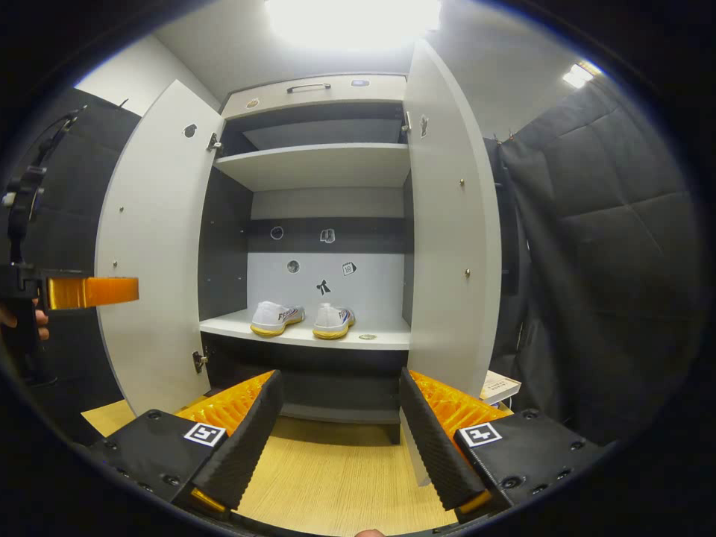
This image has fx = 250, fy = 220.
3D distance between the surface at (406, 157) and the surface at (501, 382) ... 76 centimetres
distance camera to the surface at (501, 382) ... 55 centimetres
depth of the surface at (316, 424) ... 49 centimetres
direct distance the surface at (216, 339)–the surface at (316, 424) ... 36 centimetres
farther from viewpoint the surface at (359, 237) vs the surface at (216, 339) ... the surface at (359, 237)
